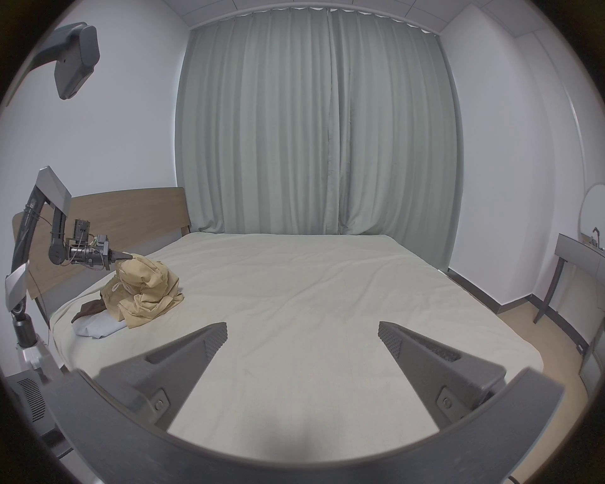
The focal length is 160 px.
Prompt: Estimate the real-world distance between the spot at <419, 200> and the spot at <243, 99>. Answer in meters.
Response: Straight line: 1.823 m.

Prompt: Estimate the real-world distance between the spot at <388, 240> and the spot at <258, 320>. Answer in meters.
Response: Straight line: 1.202 m.

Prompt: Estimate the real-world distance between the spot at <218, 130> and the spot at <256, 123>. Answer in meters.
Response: Straight line: 0.357 m.

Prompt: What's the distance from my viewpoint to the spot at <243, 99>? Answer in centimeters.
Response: 110.2 cm.

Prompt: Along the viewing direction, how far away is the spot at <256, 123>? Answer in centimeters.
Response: I'd estimate 121.9 cm.

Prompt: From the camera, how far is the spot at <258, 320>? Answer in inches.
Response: The spot at <258, 320> sits about 18.4 in away.

